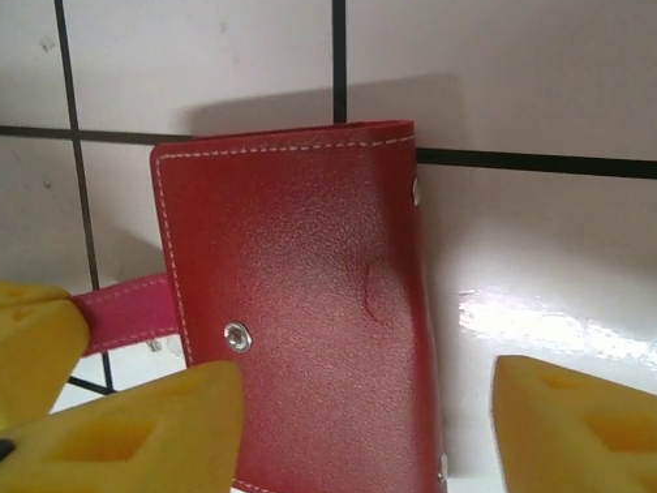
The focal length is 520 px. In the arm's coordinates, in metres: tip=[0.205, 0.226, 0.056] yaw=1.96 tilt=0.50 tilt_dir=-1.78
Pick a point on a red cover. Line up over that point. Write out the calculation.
Red cover: pixel (290, 227)
Where the gripper would land: (414, 325)
Error right in the picture: about -0.030 m
Error up in the picture: about 0.021 m
Picture right, in the arm's axes = (cos(yaw), sin(yaw)) = (cos(1.96), sin(1.96)) = (-0.379, 0.925)
Picture up, in the arm's axes = (-sin(yaw), cos(yaw)) = (-0.925, -0.379)
Move = error right * picture right + error up * picture up = -0.030 * (-0.379, 0.925) + 0.021 * (-0.925, -0.379) = (-0.008, -0.036) m
Goal = tip + move = (0.205, 0.226) + (-0.008, -0.036) = (0.197, 0.190) m
Length of the move = sqrt((-0.008)^2 + (-0.036)^2) = 0.037 m
Lined up already (within 0.02 m)? 0.037 >= 0.02, so no
